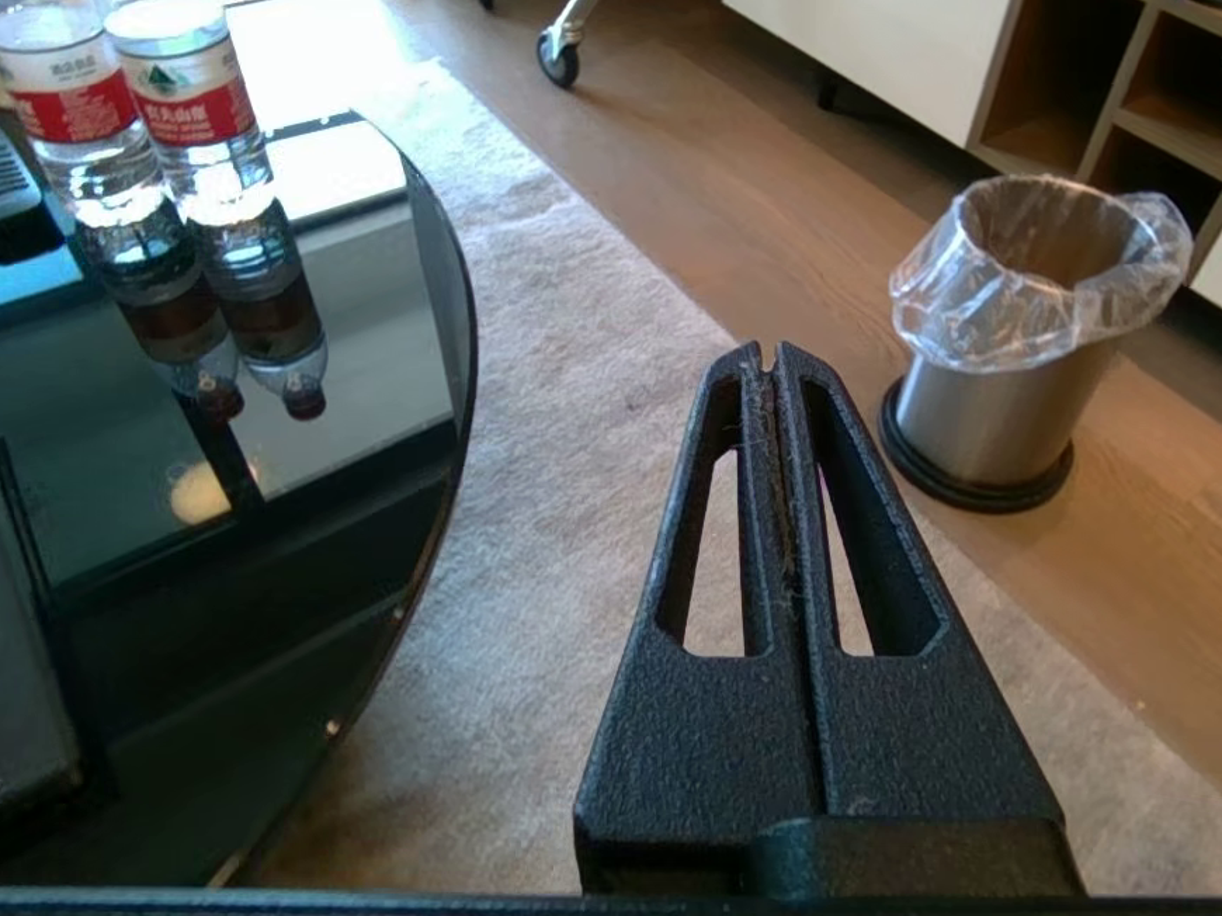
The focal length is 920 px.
* **the trash bin near (1009, 351) depth estimate:** 79.5 centimeters
* **the trash bin near (1009, 351) to the rug near (436, 812) dist:** 63.1 centimeters
* **the trash bin near (1009, 351) end-to-end length:** 36.3 centimeters
* **the trash bin near (1009, 351) width (real):** 22.7 centimeters
